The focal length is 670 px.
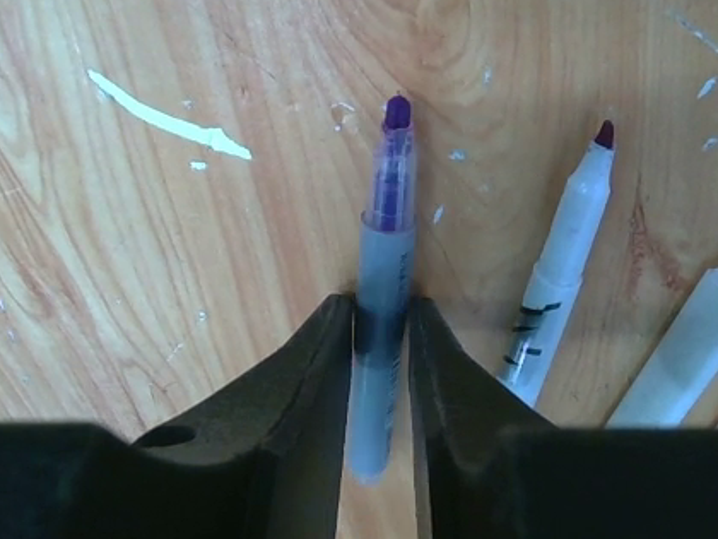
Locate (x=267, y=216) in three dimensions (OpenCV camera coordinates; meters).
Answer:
(-0.019, -0.011, 0.142)

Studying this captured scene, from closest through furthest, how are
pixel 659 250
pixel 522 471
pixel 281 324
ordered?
pixel 522 471
pixel 659 250
pixel 281 324

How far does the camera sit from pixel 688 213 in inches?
4.85

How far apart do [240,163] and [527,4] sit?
6.4 cm

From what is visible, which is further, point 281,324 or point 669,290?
point 281,324

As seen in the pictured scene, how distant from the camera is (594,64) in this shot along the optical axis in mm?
110

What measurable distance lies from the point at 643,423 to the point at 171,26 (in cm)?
13.0

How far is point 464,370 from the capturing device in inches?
3.93

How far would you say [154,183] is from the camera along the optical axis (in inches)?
5.63

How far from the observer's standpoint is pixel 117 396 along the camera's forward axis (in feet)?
0.621

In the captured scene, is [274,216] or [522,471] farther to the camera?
[274,216]

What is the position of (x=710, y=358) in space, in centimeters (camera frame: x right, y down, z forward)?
(7.2, 1.8, 13.1)

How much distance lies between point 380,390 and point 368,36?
0.081m

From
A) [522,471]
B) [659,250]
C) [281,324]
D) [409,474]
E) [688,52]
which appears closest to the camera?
[522,471]

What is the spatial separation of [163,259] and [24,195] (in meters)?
0.033

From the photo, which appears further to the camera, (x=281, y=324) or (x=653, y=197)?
(x=281, y=324)

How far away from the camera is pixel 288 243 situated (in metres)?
0.146

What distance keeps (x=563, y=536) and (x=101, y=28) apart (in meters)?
0.122

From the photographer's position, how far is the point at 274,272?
0.498 feet

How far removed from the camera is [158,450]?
7.0 cm

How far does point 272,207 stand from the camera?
0.462ft

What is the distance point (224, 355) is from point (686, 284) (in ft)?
0.359

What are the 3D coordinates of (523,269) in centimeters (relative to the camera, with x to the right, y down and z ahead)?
(3.5, 0.0, 13.8)
